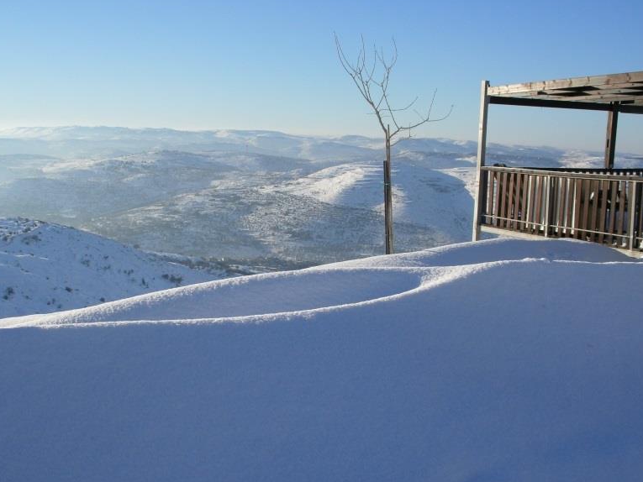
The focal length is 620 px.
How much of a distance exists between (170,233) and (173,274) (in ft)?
51.6

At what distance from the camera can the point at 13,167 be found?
77.8 m

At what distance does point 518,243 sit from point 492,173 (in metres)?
3.24

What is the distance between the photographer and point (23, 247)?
748 inches

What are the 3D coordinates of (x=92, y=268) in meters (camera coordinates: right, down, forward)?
(-6.74, 0.81, 18.00)

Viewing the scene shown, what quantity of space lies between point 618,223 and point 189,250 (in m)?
24.2

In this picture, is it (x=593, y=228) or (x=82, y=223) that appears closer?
(x=593, y=228)

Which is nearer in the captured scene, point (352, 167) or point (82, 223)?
point (82, 223)

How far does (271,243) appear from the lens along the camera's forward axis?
106 feet

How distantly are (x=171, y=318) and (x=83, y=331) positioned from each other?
2.67 ft

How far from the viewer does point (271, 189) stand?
5308 cm

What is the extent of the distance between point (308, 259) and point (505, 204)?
17.3 meters

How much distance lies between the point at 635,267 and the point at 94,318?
4084mm

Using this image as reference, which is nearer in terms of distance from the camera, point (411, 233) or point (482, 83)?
point (482, 83)

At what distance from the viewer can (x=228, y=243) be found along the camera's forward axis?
32314 millimetres

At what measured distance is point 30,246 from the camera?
63.0 feet

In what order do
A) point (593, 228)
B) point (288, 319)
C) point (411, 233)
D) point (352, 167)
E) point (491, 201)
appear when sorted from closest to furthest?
point (288, 319)
point (593, 228)
point (491, 201)
point (411, 233)
point (352, 167)

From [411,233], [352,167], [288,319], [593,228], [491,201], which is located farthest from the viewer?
[352,167]

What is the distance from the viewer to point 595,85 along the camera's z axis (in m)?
9.98

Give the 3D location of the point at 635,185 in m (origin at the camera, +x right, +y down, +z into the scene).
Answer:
(4.49, -0.78, 8.89)

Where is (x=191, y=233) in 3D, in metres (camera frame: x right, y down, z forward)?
(-7.41, -0.44, 34.97)

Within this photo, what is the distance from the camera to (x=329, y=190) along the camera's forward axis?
165 ft

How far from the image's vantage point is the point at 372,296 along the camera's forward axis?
4723mm
